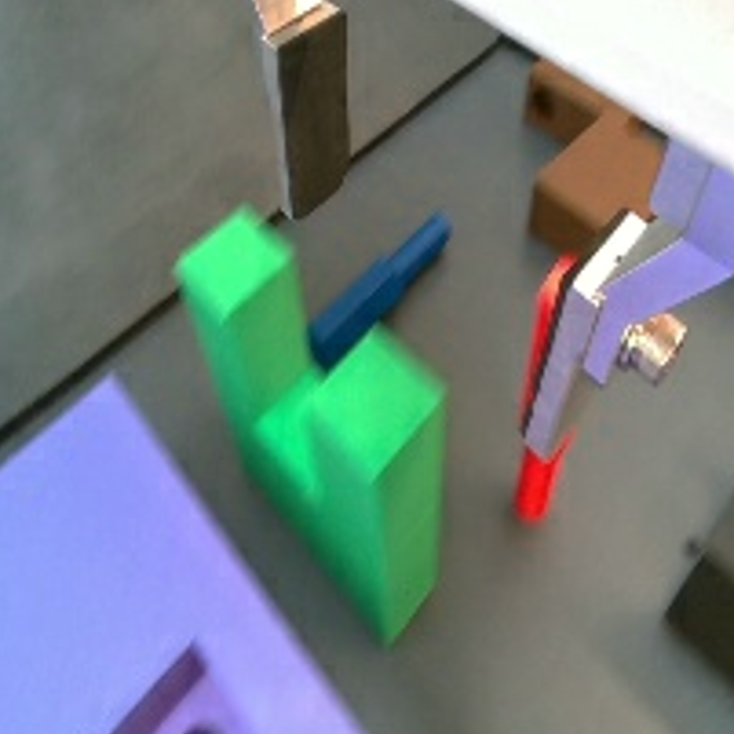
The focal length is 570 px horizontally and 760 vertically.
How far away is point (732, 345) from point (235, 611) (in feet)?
0.885

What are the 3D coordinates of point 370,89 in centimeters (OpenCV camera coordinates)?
(0.3, -14.2, 39.7)

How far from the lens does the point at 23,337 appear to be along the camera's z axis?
0.298 m

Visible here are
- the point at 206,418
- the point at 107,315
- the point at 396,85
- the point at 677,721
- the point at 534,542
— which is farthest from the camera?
the point at 396,85

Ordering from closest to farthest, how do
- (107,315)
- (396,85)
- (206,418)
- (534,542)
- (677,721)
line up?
1. (677,721)
2. (534,542)
3. (206,418)
4. (107,315)
5. (396,85)

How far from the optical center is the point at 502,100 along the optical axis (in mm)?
423

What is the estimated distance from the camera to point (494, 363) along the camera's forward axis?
11.86 inches

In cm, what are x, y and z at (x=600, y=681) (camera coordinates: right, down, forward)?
(9.2, 9.3, 21.7)

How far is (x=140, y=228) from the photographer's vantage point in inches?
12.83

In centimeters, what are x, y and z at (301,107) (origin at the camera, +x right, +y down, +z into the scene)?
(-1.5, -4.5, 13.5)

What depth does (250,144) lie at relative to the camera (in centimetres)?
35.7

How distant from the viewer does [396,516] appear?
17.9 centimetres

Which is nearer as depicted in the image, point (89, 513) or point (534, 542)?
point (89, 513)

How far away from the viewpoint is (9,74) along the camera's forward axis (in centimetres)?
29.7

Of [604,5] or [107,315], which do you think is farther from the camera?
[107,315]

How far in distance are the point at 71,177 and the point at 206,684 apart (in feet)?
0.718

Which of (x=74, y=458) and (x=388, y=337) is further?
(x=388, y=337)

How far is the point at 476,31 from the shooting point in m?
0.443

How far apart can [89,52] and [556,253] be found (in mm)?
272

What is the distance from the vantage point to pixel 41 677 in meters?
0.181

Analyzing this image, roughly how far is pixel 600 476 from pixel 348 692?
13.7 centimetres

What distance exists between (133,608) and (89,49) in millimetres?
235

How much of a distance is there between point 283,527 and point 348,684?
0.207 feet
